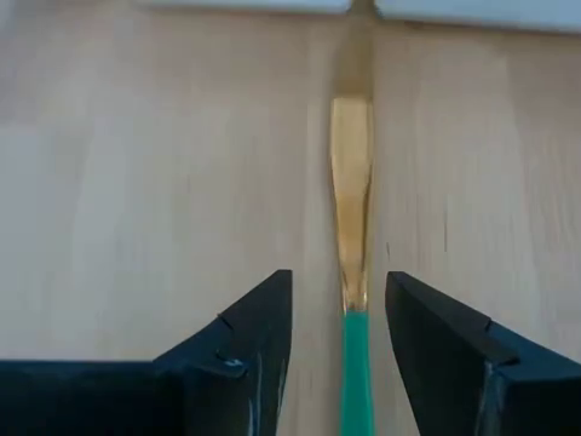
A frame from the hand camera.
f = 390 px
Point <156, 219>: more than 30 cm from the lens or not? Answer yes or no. no
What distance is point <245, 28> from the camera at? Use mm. around 185 mm
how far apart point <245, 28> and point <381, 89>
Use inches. around 2.8 in
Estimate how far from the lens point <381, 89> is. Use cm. around 17.8 cm
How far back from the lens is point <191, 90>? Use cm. around 17.4 cm
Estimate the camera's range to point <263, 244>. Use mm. around 155 mm
